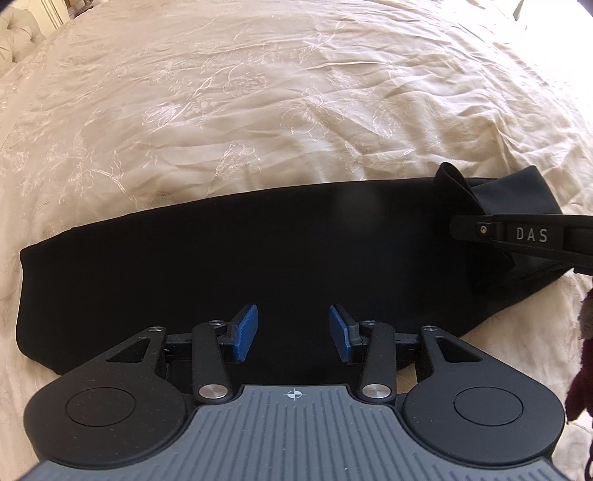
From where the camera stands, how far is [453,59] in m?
0.325

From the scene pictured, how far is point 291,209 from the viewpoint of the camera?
0.736 ft

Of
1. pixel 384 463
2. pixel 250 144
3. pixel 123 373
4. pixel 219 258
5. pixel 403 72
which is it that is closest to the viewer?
pixel 384 463

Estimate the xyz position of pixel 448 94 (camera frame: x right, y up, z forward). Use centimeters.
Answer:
(21.1, 20.8, 29.0)

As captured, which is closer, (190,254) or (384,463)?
(384,463)

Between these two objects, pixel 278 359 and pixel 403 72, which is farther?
pixel 403 72

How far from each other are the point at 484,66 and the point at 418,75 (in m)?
0.195

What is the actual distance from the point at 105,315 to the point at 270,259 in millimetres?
160

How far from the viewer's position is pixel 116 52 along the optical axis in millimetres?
415

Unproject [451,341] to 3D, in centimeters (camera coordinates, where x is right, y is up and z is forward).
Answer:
(5.4, -3.3, 7.9)

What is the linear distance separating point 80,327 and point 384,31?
59.5 centimetres

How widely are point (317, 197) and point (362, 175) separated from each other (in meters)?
0.053

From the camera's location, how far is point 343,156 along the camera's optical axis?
250 mm

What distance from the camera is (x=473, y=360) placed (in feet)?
0.223

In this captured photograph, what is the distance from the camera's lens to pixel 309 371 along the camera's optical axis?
179mm

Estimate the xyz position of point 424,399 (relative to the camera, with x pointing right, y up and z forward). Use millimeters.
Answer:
(32, -37, 53)

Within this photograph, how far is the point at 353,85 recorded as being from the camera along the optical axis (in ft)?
0.952

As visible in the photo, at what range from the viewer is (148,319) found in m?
0.197

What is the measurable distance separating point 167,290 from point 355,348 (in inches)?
6.65

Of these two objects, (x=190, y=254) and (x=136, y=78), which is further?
(x=136, y=78)

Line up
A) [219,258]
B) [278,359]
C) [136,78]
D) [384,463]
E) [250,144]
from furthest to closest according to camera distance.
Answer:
1. [136,78]
2. [250,144]
3. [219,258]
4. [278,359]
5. [384,463]

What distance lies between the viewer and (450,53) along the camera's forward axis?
333 millimetres

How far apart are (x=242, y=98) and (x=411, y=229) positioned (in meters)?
0.238
